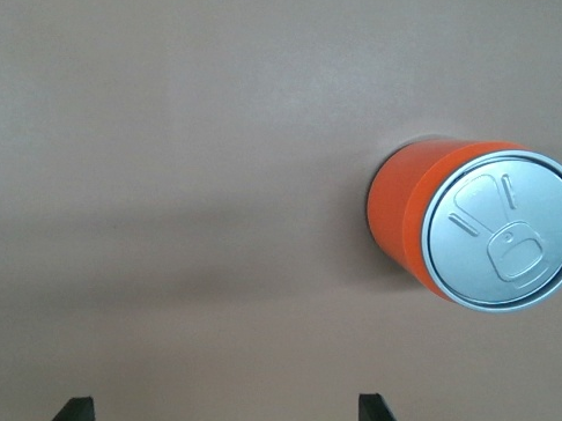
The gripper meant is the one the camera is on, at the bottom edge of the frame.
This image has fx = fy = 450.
Relative to the hand, does the orange can fall on the left or right?
Pretty sure it's right.
In the gripper's frame of reference, is the orange can up or down from the jaws' axis, and how much in millimeters?
A correction of 47mm up.
Tell me how much farther the gripper must advance to line up with the orange can. Answer in millimeters.
I'd say 273mm.
